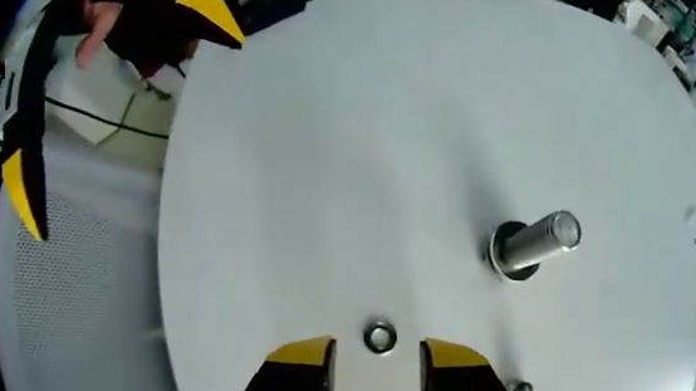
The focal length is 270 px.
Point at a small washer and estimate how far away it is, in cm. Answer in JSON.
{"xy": [380, 336], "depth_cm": 13.8}
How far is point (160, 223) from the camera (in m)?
0.166
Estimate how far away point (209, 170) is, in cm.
17.5
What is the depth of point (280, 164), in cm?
17.2
